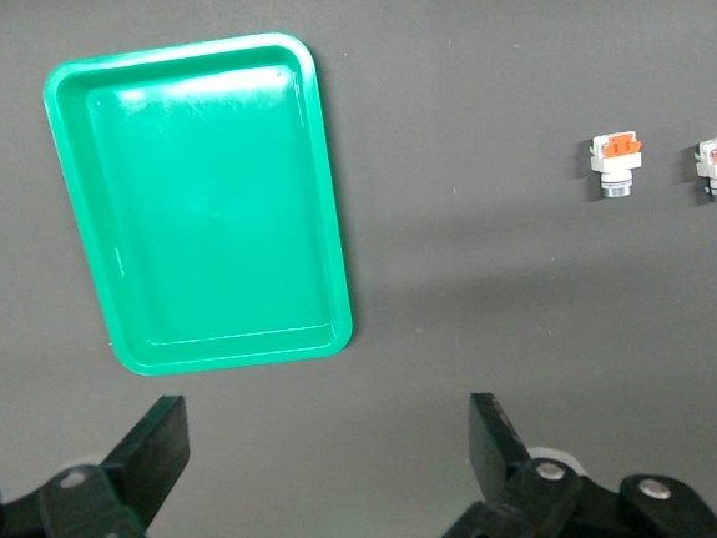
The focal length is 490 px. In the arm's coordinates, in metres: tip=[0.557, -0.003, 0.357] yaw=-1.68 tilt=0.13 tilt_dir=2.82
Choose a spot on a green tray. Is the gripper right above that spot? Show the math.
Green tray: pixel (195, 160)
Where the gripper would land: (359, 228)
Gap right in the picture ≈ -0.169 m
Gap up in the picture ≈ 0.077 m
Picture right, in the arm's axes = (cos(yaw), sin(yaw)) = (cos(-1.68), sin(-1.68)) = (-0.109, -0.994)
Picture up, in the arm's axes = (-sin(yaw), cos(yaw)) = (0.994, -0.109)
Move = gap right × picture right + gap up × picture up = -0.169 × (-0.109, -0.994) + 0.077 × (0.994, -0.109) = (0.095, 0.160) m
Goal = tip + move = (0.557, -0.003) + (0.095, 0.160) = (0.652, 0.157) m
Length of the move = √(0.095² + 0.160²) = 0.186 m
Lined up (within 0.02 m)? 0.186 ≥ 0.02, so no
